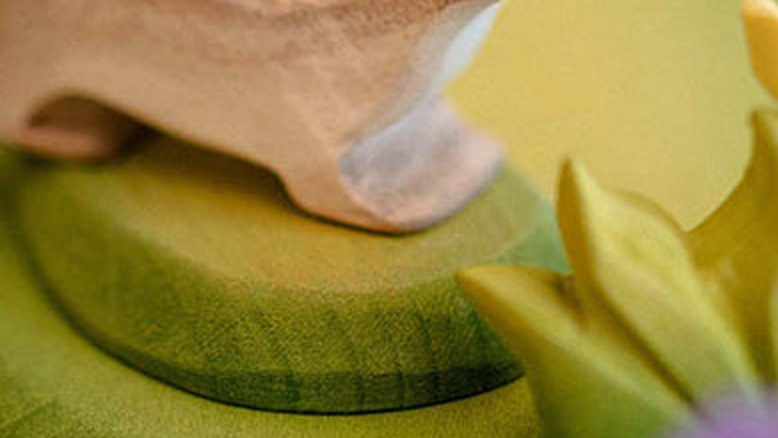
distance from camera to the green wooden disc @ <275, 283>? 0.287 m
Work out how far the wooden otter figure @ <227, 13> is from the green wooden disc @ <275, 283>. 0.029 m
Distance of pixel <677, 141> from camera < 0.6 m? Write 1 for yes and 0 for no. 1
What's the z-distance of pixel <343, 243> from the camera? 0.293 m
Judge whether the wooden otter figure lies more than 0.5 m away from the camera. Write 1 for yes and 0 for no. 0
